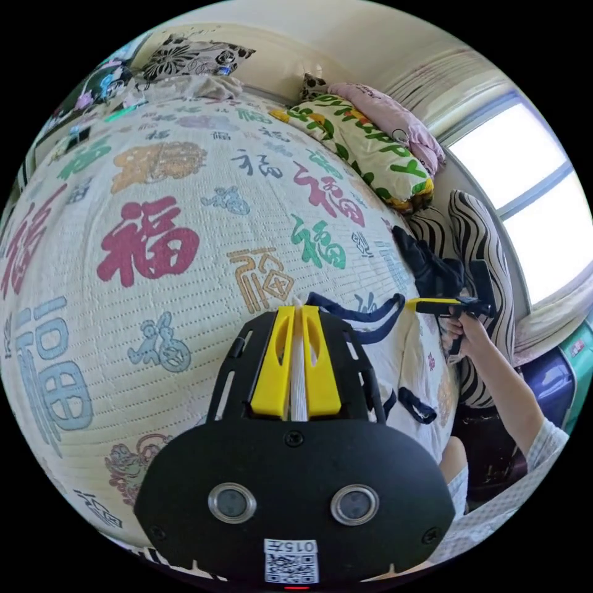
i need the depth for the point at (356,319)
Tell me briefly.
Roughly 256 millimetres.
Measure the point at (340,370) to the bedspread at (147,248), straight line. Tell me briefly.
Somewhere around 223 millimetres.
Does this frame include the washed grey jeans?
No
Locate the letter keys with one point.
I can't tell, because I don't see any letter keys.
is the point at (451,269) nearer to camera compared to the point at (286,265)
No
